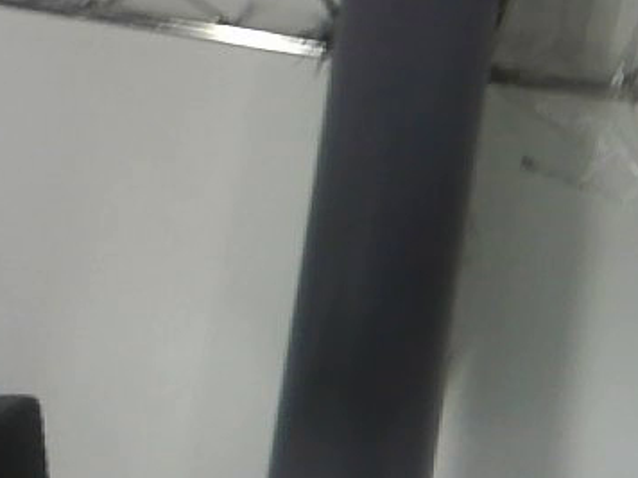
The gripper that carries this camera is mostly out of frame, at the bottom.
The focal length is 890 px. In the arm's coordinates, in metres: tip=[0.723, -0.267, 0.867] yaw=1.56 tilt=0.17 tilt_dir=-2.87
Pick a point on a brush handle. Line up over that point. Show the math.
Brush handle: at (380, 274)
Going straight down, the gripper lands at: (411, 362)
Offset right in the picture ≈ -0.006 m
Offset up in the picture ≈ 0.015 m
Picture right, in the arm's axes = (cos(yaw), sin(yaw)) = (cos(1.56), sin(1.56)) = (0.011, 1.000)
Picture up, in the arm's axes = (-sin(yaw), cos(yaw)) = (-1.000, 0.011)
Move = offset right * picture right + offset up * picture up = -0.006 * (0.011, 1.000) + 0.015 * (-1.000, 0.011) = (-0.015, -0.006) m
New position = tip + move = (0.723, -0.267) + (-0.015, -0.006) = (0.708, -0.273) m
Distance to move = sqrt((-0.015)^2 + (-0.006)^2) = 0.016 m
Lined up already (within 0.02 m)? 0.016 < 0.02, so yes
